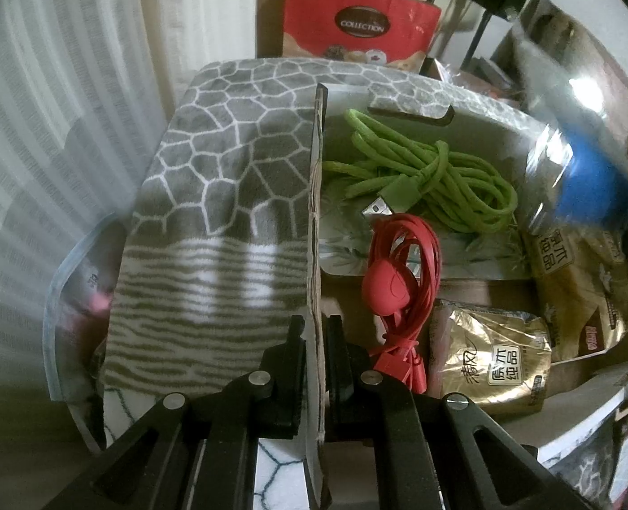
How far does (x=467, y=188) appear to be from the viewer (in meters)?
0.156

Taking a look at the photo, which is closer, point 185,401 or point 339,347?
point 185,401

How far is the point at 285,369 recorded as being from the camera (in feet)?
0.264

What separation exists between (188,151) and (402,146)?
156 mm

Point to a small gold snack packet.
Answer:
(493, 360)

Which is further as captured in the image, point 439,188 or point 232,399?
point 439,188

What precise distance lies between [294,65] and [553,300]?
0.333 m

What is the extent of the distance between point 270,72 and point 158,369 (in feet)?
0.901

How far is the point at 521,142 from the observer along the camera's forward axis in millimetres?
162

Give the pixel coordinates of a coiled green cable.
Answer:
(431,175)

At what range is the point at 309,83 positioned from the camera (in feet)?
0.743

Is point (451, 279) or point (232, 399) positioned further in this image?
point (451, 279)

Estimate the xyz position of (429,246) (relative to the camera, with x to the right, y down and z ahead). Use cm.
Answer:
(5.2, -0.3, 11.4)

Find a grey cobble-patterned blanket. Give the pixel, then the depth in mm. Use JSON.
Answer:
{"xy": [228, 154], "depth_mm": 179}

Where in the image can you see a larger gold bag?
(583, 288)

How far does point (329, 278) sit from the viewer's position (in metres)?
0.157

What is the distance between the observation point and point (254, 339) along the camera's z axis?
132 millimetres

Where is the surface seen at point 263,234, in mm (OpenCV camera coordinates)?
(-30, -12, 155)

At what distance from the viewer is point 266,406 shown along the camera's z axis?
0.069m

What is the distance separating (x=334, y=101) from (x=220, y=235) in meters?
0.111

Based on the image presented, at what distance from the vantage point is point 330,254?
16.3 cm

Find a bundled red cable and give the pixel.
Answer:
[402, 274]

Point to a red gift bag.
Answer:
(358, 23)
